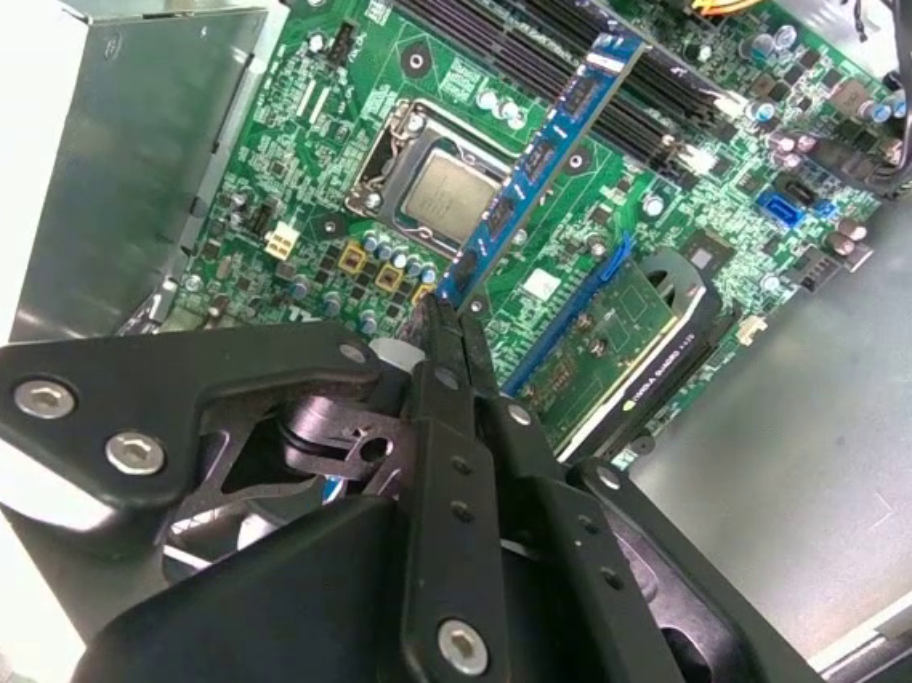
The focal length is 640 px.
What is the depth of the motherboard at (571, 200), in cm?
26.9
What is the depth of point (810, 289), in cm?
27.0
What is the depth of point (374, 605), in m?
0.074
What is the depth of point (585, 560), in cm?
8.8
